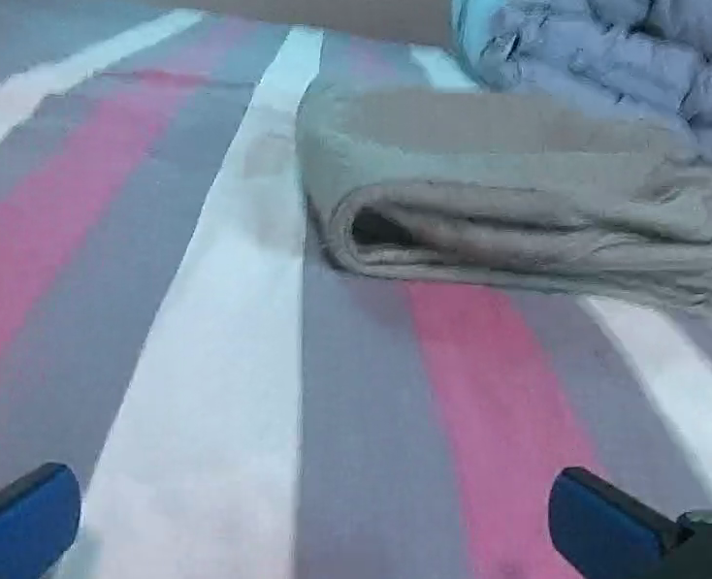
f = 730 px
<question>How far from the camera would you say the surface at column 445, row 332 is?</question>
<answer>About 27.9 cm from the camera.</answer>
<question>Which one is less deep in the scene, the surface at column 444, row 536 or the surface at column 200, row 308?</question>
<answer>That's the surface at column 444, row 536.</answer>
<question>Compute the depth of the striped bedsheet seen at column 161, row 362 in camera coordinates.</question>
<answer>21.9 cm or so.</answer>
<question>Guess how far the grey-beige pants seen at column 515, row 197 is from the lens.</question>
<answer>Estimated at 33.3 cm.</answer>
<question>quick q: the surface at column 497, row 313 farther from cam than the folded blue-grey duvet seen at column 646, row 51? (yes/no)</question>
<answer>No.</answer>
